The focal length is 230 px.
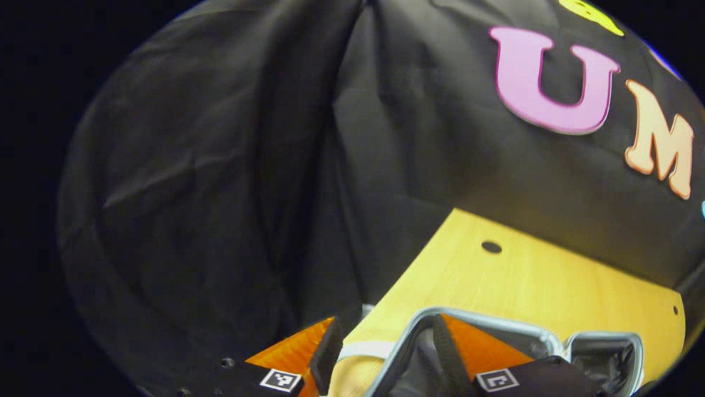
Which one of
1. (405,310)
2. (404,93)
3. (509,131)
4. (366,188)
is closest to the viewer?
(405,310)

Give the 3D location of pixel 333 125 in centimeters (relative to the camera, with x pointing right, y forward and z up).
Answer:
(-6.1, 63.0, 23.9)

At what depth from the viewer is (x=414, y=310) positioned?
0.305m

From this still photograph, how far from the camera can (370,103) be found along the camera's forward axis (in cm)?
57.8

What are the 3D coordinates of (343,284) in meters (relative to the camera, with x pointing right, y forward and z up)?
(-0.044, 0.816, -0.369)

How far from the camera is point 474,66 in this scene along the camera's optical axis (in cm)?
39.0

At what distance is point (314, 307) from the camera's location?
0.744 metres

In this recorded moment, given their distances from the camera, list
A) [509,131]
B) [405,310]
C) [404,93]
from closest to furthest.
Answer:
[405,310]
[509,131]
[404,93]

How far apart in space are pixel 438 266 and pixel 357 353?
248 millimetres

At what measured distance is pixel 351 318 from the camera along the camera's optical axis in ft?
2.938

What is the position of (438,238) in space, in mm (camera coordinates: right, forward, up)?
(194, 484, -101)

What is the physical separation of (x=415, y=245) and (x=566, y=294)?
1.610 feet

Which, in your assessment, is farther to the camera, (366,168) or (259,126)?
(366,168)

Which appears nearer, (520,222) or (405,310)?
(405,310)

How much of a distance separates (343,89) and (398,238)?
54.5 centimetres

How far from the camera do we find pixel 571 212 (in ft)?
1.203

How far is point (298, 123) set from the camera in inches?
21.19

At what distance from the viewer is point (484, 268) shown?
378 mm

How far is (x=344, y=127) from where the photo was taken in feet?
2.056

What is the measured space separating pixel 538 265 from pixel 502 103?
430mm

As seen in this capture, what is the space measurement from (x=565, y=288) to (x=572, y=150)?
1.157ft

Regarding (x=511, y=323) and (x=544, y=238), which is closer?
(x=511, y=323)

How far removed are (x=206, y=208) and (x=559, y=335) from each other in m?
0.724
